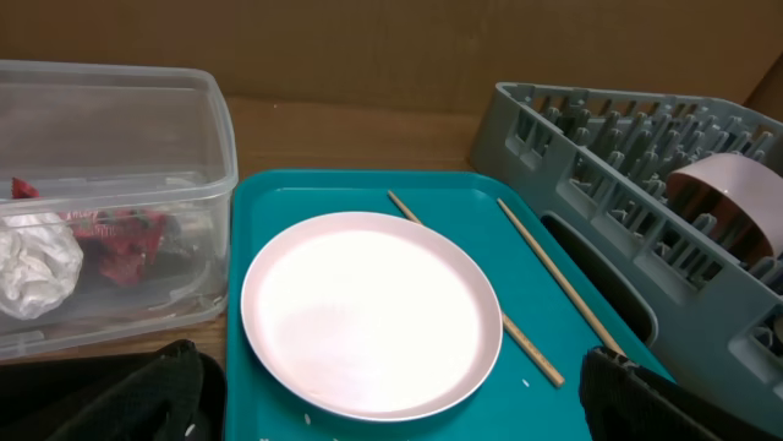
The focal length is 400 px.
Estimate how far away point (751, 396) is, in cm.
25.7
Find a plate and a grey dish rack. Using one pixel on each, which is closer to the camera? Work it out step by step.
Plate: at (373, 324), depth: about 28.6 cm
Grey dish rack: at (571, 153), depth: about 38.0 cm
Compare the depths: 28.6 < 38.0
Closer: plate
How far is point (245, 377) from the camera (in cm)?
23.4
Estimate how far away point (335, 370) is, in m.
0.252
